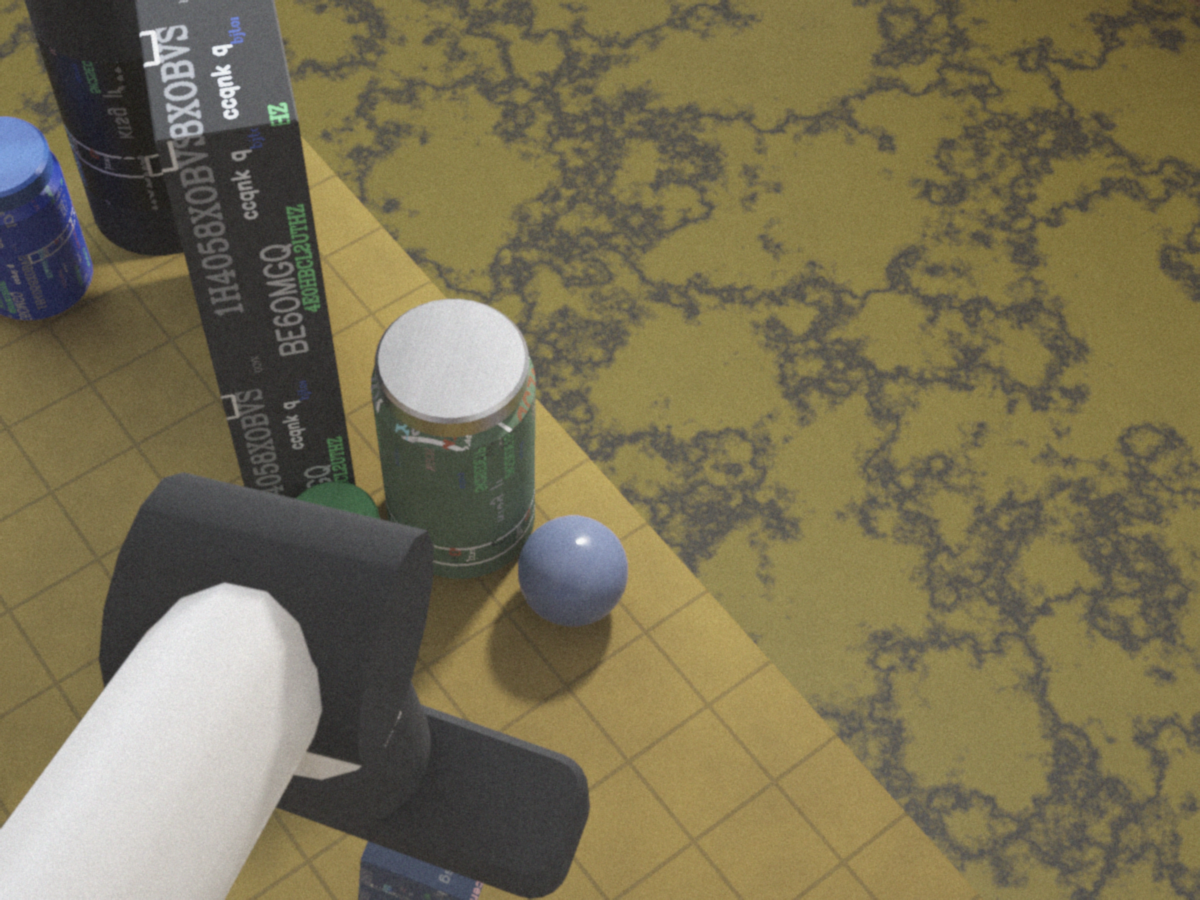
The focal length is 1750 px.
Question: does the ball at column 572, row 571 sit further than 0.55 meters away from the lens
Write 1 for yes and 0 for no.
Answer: 1

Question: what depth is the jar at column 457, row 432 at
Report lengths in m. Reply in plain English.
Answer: The picture puts the jar at column 457, row 432 at a depth of 0.80 meters.

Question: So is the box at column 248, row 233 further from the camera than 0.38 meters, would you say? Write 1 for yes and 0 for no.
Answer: 1

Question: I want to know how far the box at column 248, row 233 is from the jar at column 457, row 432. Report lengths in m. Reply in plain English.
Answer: Going straight from the box at column 248, row 233 to the jar at column 457, row 432 covers 0.14 meters.

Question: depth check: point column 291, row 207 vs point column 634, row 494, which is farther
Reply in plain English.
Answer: Of point column 291, row 207 and point column 634, row 494, the more remote from the camera is point column 634, row 494.

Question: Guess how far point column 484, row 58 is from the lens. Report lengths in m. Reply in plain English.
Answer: The distance between the lens and point column 484, row 58 is 2.11 meters.

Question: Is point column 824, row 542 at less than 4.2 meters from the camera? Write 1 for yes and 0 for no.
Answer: 1

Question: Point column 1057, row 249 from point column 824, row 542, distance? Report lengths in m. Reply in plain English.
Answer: Point column 1057, row 249 and point column 824, row 542 are 0.49 meters apart.

